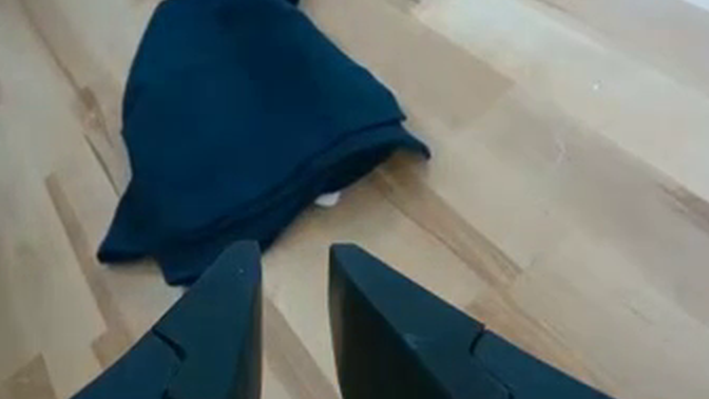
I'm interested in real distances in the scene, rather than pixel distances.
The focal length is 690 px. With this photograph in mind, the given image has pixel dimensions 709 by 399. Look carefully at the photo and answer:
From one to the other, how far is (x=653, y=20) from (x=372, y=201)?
0.176 m

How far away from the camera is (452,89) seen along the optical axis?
406 millimetres

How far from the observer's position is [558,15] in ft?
1.338

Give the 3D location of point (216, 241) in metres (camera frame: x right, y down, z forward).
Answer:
(-0.079, 0.024, 0.385)

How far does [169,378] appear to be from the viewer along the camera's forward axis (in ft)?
0.207

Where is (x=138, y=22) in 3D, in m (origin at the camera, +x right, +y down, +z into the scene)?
(-0.184, -0.152, 0.559)

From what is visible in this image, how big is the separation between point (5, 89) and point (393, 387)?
60.2 centimetres

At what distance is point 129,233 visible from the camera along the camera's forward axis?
16.22 inches

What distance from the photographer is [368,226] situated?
37.7 centimetres

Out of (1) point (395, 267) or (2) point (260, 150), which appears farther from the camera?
(2) point (260, 150)

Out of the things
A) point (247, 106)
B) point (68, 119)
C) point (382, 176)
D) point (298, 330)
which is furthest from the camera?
point (68, 119)

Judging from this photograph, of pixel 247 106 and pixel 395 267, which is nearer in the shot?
pixel 395 267

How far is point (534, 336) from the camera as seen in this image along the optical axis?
0.321 metres

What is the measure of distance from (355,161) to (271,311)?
0.303 ft

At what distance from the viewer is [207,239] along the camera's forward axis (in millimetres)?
386

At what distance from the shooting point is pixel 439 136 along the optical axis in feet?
1.285

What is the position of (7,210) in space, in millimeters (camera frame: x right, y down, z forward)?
(-260, 9, 484)

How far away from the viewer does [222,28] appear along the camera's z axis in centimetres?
47.6

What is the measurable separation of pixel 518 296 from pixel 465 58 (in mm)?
152

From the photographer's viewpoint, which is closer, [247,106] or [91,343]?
[91,343]

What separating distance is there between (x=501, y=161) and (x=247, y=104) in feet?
0.520

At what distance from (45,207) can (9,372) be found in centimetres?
12.3

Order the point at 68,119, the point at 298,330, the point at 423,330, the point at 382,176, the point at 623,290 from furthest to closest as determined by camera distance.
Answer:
1. the point at 68,119
2. the point at 382,176
3. the point at 298,330
4. the point at 623,290
5. the point at 423,330
